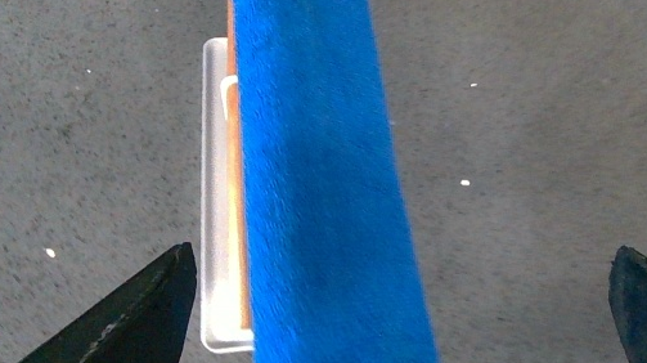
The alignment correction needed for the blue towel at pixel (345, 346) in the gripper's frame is 0.5 inches left and 3.9 inches down.
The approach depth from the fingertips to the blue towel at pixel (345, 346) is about 2.5 inches.
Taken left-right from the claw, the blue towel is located 0.5 inches left.
